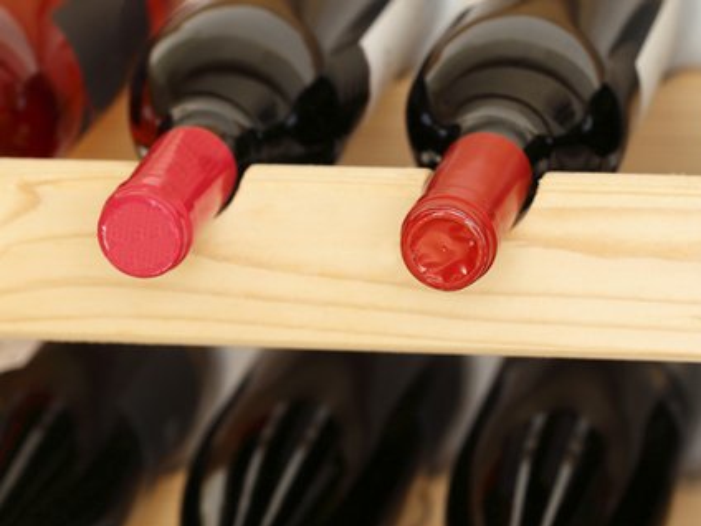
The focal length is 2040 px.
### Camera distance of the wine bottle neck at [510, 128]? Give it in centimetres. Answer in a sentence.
The depth is 71.5 cm.

